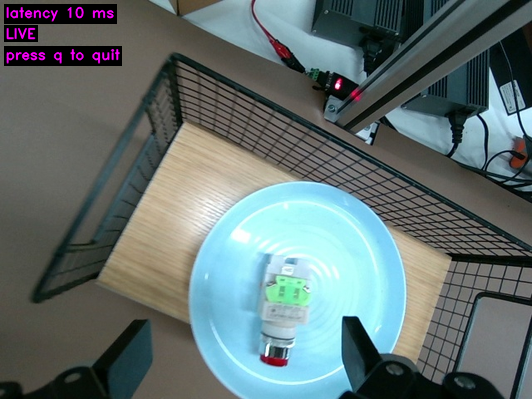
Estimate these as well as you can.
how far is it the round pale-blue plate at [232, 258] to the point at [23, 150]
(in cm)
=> 31.2
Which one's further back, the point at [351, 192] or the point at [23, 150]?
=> point at [23, 150]
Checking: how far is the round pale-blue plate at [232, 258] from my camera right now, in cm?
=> 27.0
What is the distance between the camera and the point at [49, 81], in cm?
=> 40.0
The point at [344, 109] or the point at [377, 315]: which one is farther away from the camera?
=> point at [344, 109]
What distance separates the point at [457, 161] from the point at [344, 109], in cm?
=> 22.5
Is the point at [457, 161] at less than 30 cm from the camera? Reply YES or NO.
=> NO.
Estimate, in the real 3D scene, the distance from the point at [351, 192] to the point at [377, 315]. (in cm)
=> 11.5
